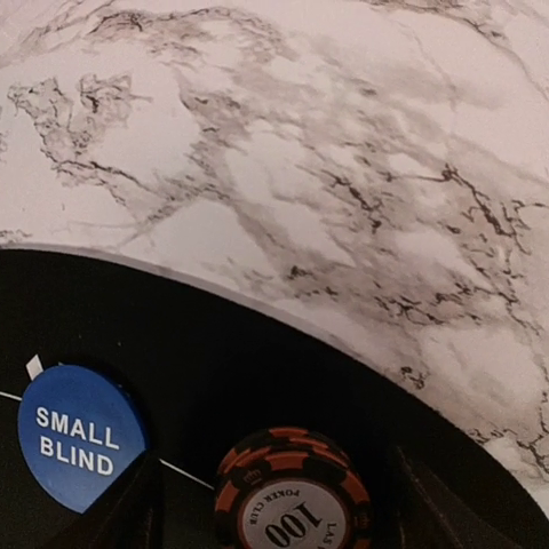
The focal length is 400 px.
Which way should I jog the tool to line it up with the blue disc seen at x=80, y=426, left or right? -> left
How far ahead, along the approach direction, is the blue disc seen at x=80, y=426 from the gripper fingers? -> 1.2 cm
